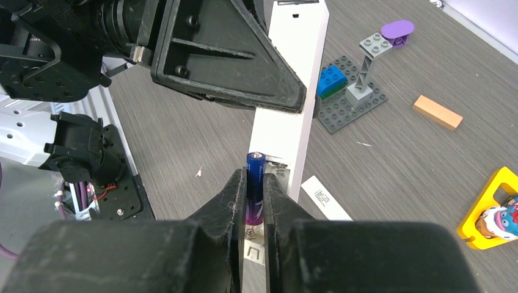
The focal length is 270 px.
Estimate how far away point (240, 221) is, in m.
0.09
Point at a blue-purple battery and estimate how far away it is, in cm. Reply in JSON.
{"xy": [256, 158], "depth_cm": 13.8}
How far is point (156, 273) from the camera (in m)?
0.03
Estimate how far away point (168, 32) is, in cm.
14.8
